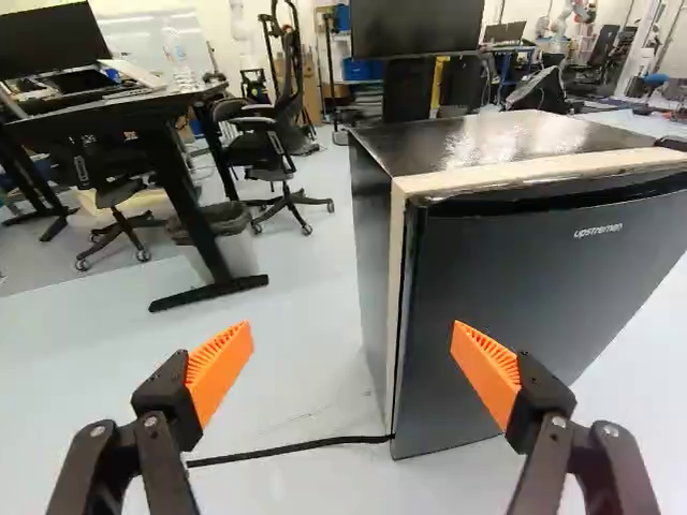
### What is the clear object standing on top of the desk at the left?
It is a plastic bottle.

### Tell me the distance from the viewpoint to the spot at (x=581, y=54). In centimeters, please.
582.9

### Can you tell me whether the spot at (x=494, y=500) or the floor seen at (x=305, y=374) is closer to the camera?
spot at (x=494, y=500)

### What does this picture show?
A gripper with two orange-tipped fingers faces a small black fridge on a pale floor, with desks, office chairs and monitors in the room behind it.

